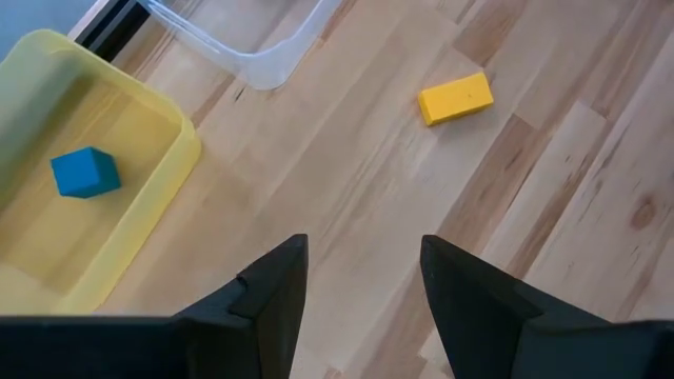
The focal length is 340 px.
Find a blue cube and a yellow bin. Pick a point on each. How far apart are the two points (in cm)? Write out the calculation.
Blue cube: at (85, 170), depth ~ 25.1 cm
Yellow bin: at (76, 105), depth ~ 28.3 cm
Gap across the image ~ 6.5 cm
Depth gap = 28.3 - 25.1 = 3.2 cm
Distance = sqrt(gap across the image**2 + depth gap**2) = sqrt(6.5**2 + 3.2**2) = 7.2 cm
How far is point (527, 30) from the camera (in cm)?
32.1
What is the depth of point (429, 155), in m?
0.302
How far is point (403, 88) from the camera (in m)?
0.307
